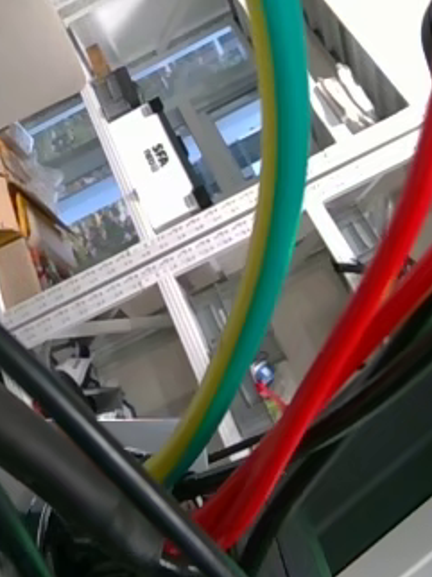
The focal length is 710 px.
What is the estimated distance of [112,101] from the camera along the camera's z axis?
356.3cm

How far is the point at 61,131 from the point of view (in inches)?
142.98

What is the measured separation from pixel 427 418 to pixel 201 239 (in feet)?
8.152

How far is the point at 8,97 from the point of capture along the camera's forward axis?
159.8 centimetres

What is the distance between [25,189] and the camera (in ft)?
10.237

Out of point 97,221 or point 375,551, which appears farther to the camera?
point 97,221

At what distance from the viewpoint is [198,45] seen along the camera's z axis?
12.487 feet

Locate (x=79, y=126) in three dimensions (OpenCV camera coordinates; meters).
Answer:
(-0.721, -0.863, 3.625)

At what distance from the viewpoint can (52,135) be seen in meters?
3.632

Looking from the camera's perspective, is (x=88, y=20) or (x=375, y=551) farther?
(x=88, y=20)

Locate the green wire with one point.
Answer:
[260, 17]

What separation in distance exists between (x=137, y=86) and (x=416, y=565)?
3.633m

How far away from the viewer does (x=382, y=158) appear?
274.7 cm

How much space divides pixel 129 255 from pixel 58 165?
49.94 inches

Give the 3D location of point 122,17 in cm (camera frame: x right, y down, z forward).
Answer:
(-48.4, -143.8, 354.1)

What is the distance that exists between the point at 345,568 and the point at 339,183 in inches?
103.68

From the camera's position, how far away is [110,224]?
11.553 ft
